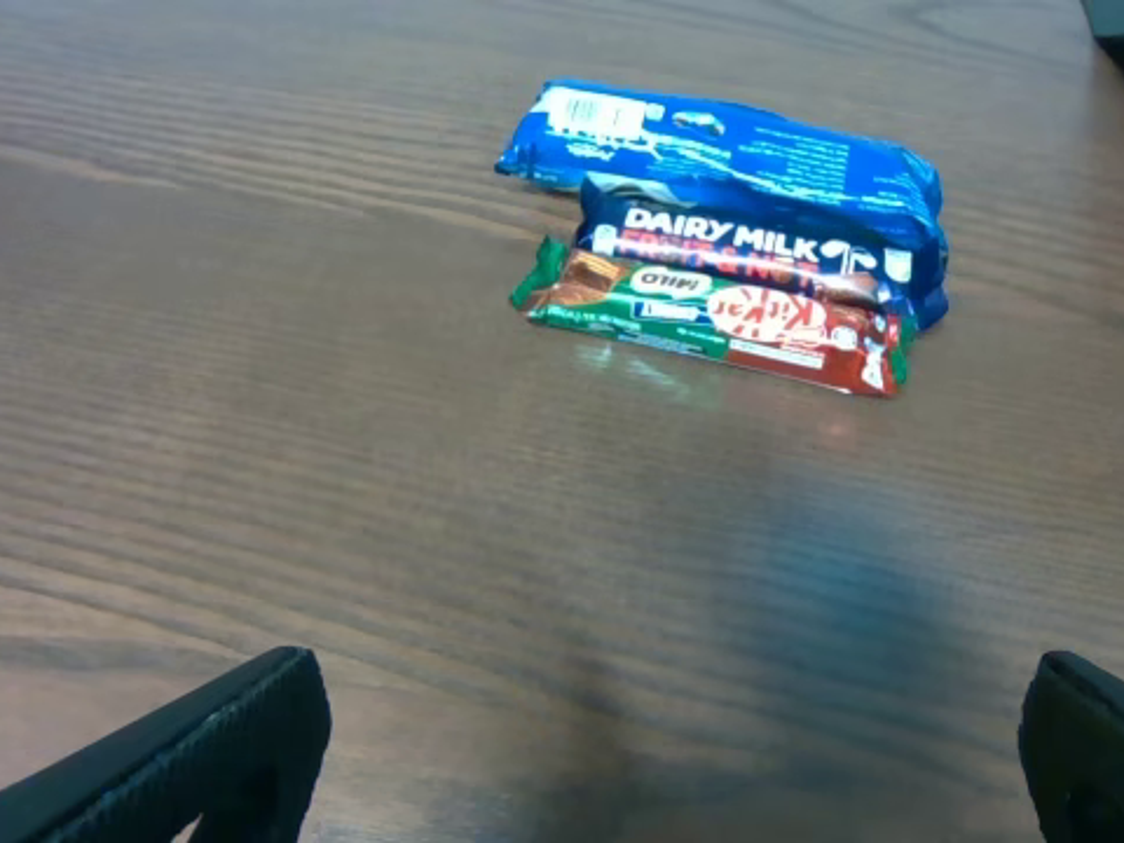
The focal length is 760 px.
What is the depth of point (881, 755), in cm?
19.7
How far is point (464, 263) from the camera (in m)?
0.298
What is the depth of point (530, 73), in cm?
38.5
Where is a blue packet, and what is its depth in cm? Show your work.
Pixel: (687, 144)
Opposite edges: (540, 100), (944, 248)
Size in pixels = sqrt((944 - 540)**2 + (248 - 100)**2) = 430 px
Actual size ~ 16.5 cm
Distance = focal length * actual size / size in pixels = 760 * 16.5 / 430 = 29.2 cm
